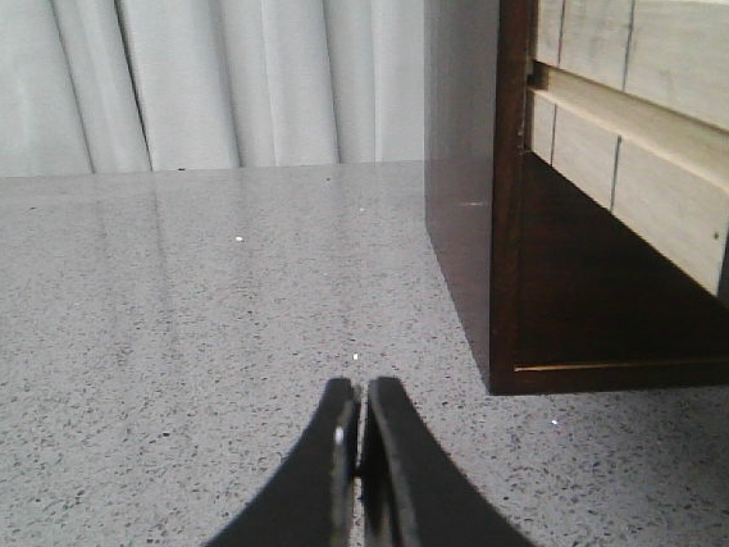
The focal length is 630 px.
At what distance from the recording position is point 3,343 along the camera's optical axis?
37.5 cm

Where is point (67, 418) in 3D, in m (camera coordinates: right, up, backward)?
(-0.140, -0.068, -0.302)

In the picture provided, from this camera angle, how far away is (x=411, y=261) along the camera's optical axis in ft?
1.516

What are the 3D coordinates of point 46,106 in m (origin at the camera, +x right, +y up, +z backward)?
(-0.371, 0.195, -0.734)

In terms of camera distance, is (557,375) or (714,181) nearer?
(714,181)

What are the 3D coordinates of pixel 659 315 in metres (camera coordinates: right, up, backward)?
(0.132, -0.019, -0.287)

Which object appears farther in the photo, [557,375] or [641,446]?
[557,375]

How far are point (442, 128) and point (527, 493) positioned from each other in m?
0.236

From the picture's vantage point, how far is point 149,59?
70.9 centimetres

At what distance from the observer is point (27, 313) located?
0.412m

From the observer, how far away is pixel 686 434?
0.889 ft

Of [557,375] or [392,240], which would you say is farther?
[392,240]

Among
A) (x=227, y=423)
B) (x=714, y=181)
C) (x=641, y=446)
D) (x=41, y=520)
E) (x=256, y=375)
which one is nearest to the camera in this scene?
(x=714, y=181)

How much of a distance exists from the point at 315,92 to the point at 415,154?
0.140m

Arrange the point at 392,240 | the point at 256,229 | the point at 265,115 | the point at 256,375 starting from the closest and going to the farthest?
the point at 256,375
the point at 392,240
the point at 256,229
the point at 265,115

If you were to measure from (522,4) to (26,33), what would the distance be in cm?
65.7

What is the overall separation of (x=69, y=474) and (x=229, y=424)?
6.7 centimetres

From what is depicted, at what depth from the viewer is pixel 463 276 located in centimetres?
35.1

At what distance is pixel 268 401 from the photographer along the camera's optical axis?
30.7 centimetres

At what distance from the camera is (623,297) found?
0.930 feet

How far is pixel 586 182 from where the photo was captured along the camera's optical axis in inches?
8.15

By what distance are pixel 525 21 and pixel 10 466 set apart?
27.7 cm

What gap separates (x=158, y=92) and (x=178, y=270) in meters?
0.346
